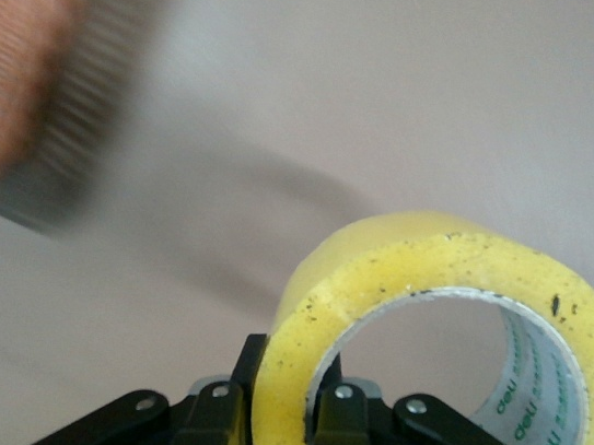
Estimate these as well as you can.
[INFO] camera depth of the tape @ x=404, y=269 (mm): 109
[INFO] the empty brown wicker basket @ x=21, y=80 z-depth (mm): 310
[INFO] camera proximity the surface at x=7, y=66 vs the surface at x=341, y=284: surface at x=341, y=284
